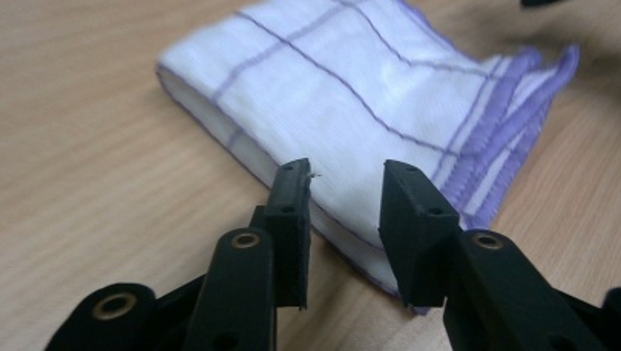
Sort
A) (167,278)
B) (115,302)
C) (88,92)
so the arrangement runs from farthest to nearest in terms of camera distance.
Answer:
1. (88,92)
2. (167,278)
3. (115,302)

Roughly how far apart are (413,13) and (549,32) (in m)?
0.13

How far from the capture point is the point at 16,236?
115mm

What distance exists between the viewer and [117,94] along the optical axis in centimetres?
15.8

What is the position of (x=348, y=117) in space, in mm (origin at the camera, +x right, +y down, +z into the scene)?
(15, -23, 132)

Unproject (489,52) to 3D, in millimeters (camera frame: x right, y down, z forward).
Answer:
(118, -80, 215)

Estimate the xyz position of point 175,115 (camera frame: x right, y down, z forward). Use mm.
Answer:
(-62, -27, 154)

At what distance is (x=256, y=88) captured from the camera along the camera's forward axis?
131 mm

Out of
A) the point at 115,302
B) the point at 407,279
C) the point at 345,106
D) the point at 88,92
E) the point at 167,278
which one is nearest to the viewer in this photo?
the point at 115,302

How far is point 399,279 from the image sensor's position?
8.2 cm

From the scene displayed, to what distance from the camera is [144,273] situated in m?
0.11

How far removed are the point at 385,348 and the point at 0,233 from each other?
13.5cm

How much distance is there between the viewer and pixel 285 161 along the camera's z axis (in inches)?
4.80

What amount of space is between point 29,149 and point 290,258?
12.8 centimetres

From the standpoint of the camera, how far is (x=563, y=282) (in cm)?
12.6

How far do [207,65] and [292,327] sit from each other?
104 millimetres

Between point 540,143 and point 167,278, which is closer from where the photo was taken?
point 167,278

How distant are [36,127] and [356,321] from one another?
0.15 meters

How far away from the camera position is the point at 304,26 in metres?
0.15

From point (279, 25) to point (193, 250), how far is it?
105mm

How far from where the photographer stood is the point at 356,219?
0.11 meters

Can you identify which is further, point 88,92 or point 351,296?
point 88,92
